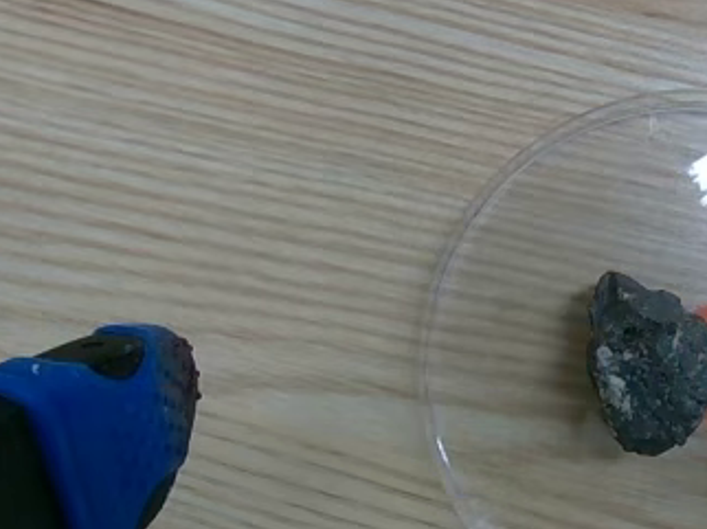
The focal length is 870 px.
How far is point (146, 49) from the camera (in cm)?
16.5
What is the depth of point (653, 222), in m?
0.159
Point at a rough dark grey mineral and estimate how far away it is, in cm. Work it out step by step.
Position in the image: (651, 358)
Edge pixels: (653, 290), (653, 455)
Size in pixels = 455 - 290 = 165 px
Real size ≈ 2.8 cm
Distance from the camera = focal length * real size / size in pixels = 870 * 2.8 / 165 = 14.8 cm
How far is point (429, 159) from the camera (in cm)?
16.2
